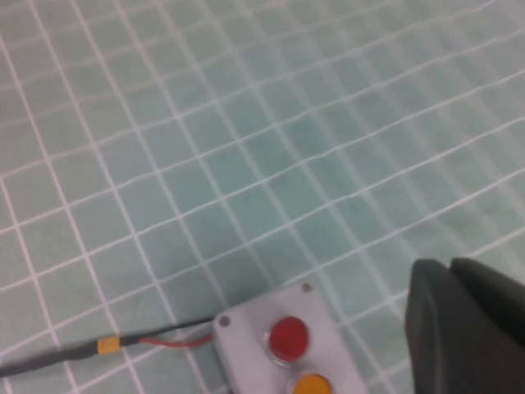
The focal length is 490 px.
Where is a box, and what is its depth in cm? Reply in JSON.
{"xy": [271, 336], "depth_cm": 32.3}
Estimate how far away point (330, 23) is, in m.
0.572
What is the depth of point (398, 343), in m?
0.397
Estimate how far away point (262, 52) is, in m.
0.539
